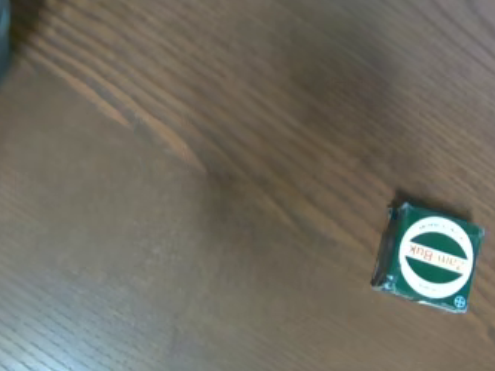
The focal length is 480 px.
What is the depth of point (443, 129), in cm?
37.0
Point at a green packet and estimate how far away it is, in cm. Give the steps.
Location: (428, 251)
Endpoints: (416, 301), (441, 216)
Apparent size = √((441 - 416)² + (301 - 216)²) = 89 px
True size ≈ 6.2 cm
Distance from the camera = focal length · true size / apparent size = 480 · 6.2 / 89 = 33.4 cm
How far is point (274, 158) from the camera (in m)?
0.349
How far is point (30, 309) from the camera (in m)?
0.316
